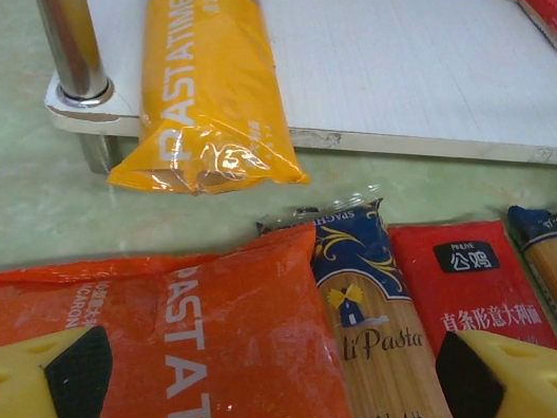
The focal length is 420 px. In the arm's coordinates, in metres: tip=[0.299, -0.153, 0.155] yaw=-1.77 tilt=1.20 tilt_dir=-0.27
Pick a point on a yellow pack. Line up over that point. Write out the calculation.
Yellow pack: at (204, 90)
Going straight down, the gripper lands at: (241, 405)
Offset right in the picture ≈ -0.031 m
Offset up in the picture ≈ 0.129 m
Picture right, in the arm's axes = (cos(yaw), sin(yaw)) = (cos(-1.77), sin(-1.77)) = (-0.198, -0.980)
Picture up, in the arm's axes = (-sin(yaw), cos(yaw)) = (0.980, -0.198)
Move = offset right × picture right + offset up × picture up = -0.031 × (-0.198, -0.980) + 0.129 × (0.980, -0.198) = (0.133, 0.005) m
New position = tip + move = (0.299, -0.153) + (0.133, 0.005) = (0.432, -0.148) m
Distance to move = √(0.133² + 0.005²) = 0.133 m
Lined up to begin with (within 0.02 m)? 0.133 ≥ 0.02, so no
